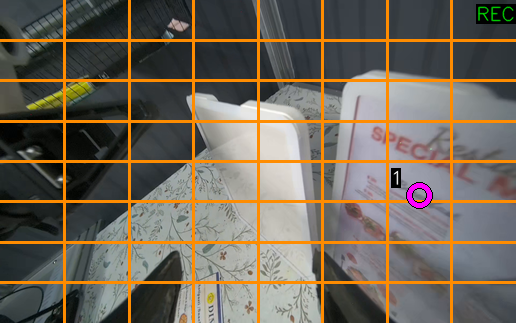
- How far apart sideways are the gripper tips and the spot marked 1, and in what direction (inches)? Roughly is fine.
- 4 in to the right.
